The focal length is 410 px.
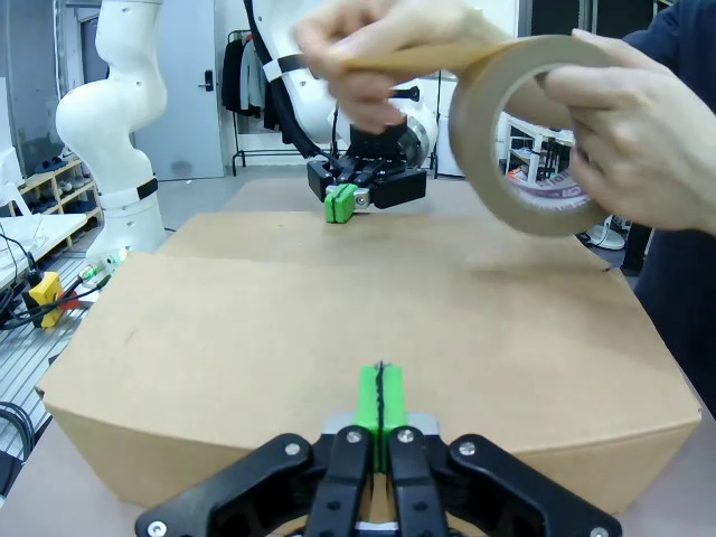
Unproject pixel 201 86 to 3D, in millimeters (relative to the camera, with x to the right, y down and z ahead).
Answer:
(-1494, -1816, 3252)

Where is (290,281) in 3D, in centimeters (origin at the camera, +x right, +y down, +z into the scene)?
(-4.5, 0.1, 25.6)

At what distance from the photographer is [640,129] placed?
0.508 feet

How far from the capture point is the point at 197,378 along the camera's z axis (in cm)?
17.7

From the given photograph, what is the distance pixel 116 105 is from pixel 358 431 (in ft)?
2.106

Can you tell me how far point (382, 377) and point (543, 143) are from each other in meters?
2.905

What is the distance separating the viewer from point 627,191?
179 millimetres

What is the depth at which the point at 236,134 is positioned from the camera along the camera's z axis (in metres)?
3.768

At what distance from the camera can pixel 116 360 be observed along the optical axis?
0.597 feet

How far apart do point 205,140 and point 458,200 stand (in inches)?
138.60

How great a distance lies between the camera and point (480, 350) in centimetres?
19.7

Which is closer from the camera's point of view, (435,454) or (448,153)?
(435,454)

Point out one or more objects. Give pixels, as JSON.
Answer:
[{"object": "roll", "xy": [530, 134]}]

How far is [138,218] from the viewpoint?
2.080 feet

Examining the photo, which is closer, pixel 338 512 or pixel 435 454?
pixel 338 512

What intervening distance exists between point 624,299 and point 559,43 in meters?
0.173

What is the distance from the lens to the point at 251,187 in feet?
2.463
